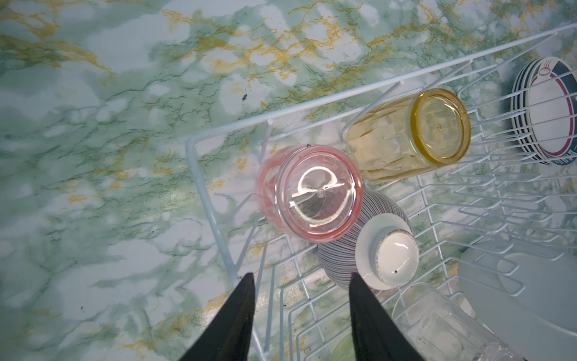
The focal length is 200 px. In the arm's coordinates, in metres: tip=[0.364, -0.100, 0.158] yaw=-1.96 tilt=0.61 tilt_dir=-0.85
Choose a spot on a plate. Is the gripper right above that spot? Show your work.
Plate: at (533, 320)
Where the gripper would land: (260, 224)
Offset right in the image ≈ 0.288 m
Offset up in the image ≈ -0.100 m
Image right, in the arm's axes = (cos(yaw), sin(yaw)) = (cos(-1.96), sin(-1.96)) = (-0.379, -0.925)
Image up, in the arm's axes = (-sin(yaw), cos(yaw)) = (0.925, -0.379)
Move = offset right · image right + offset up · image up = 0.288 · (-0.379, -0.925) + (-0.100) · (0.925, -0.379) = (-0.202, -0.228) m
Goal = tip + move = (0.364, -0.100) + (-0.202, -0.228) = (0.162, -0.328) m
Length of the move = √((-0.202)² + (-0.228)²) = 0.305 m
Lined up (within 0.02 m)? 0.305 ≥ 0.02, so no
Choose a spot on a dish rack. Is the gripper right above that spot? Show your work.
Dish rack: at (497, 196)
Where the gripper would land: (260, 224)
Offset right in the image ≈ 0.410 m
Offset up in the image ≈ 0.020 m
Image right, in the arm's axes = (cos(yaw), sin(yaw)) = (cos(-1.96), sin(-1.96)) = (-0.379, -0.925)
Image up, in the arm's axes = (-sin(yaw), cos(yaw)) = (0.925, -0.379)
Move = offset right · image right + offset up · image up = 0.410 · (-0.379, -0.925) + 0.020 · (0.925, -0.379) = (-0.137, -0.387) m
Goal = tip + move = (0.364, -0.100) + (-0.137, -0.387) = (0.227, -0.487) m
Length of the move = √((-0.137)² + (-0.387)²) = 0.411 m
Lined up (within 0.02 m)? 0.411 ≥ 0.02, so no
